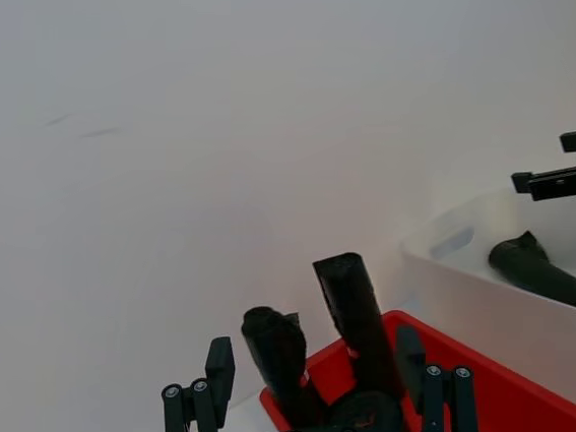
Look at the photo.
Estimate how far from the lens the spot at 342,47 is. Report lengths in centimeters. 48.1
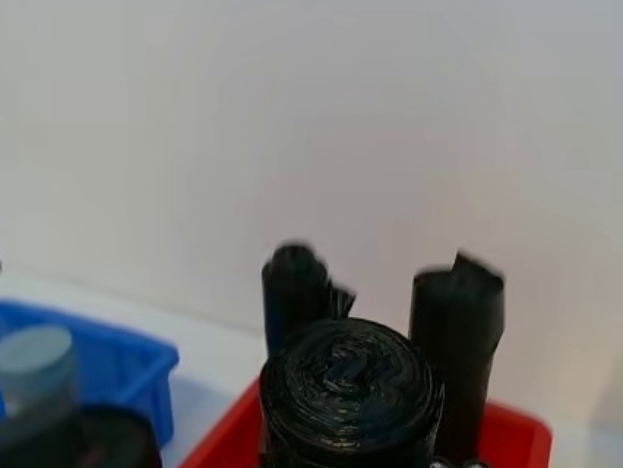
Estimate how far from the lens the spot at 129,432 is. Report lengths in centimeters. 19.6
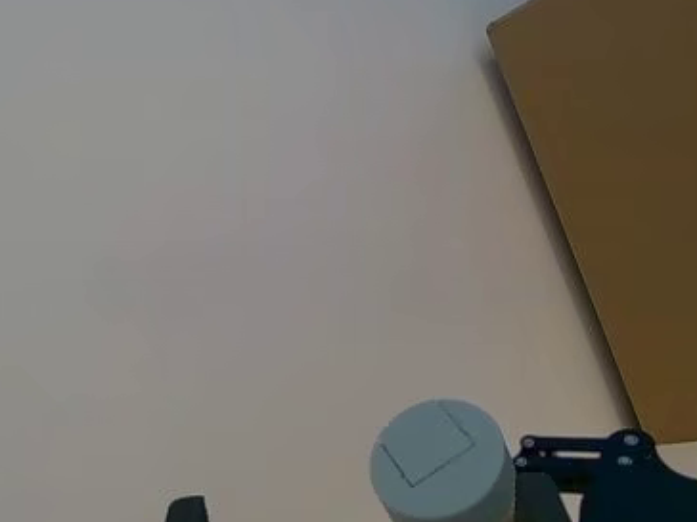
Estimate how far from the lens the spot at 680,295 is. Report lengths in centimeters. 84.0
